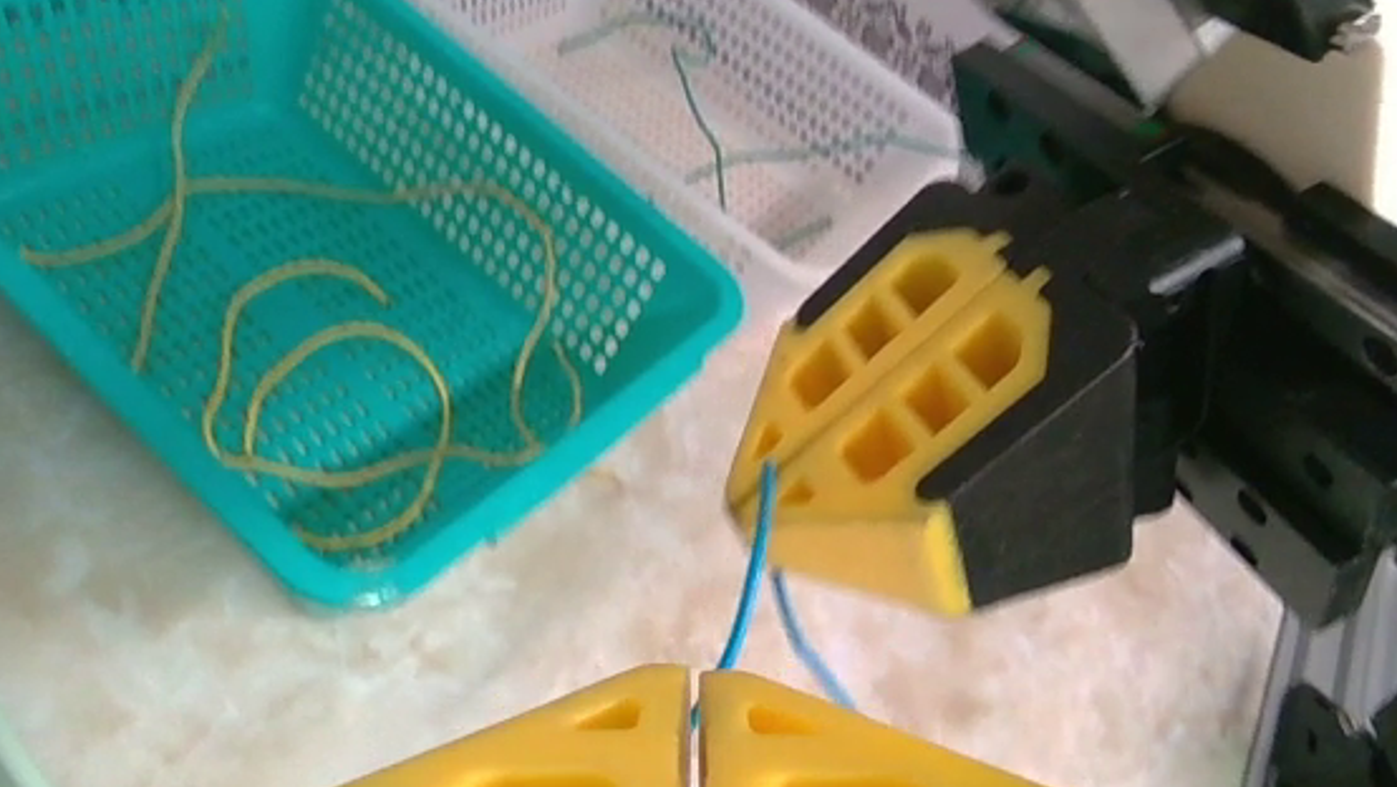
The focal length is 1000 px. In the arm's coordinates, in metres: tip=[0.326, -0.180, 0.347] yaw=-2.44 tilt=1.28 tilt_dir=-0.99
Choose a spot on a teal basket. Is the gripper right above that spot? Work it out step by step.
Teal basket: pixel (659, 281)
Where the gripper would land: below the picture
Error right in the picture ≈ 0.068 m
Error up in the picture ≈ 0.346 m
Picture right, in the arm's axes = (cos(yaw), sin(yaw)) = (cos(-2.44), sin(-2.44)) = (-0.764, -0.645)
Picture up, in the arm's axes = (-sin(yaw), cos(yaw)) = (0.645, -0.764)
Move = error right * picture right + error up * picture up = 0.068 * (-0.764, -0.645) + 0.346 * (0.645, -0.764) = (0.171, -0.308) m
Goal = tip + move = (0.326, -0.180) + (0.171, -0.308) = (0.497, -0.488) m
Distance to move = sqrt(0.171^2 + (-0.308)^2) = 0.352 m
Lined up (within 0.02 m)? 0.352 >= 0.02, so no
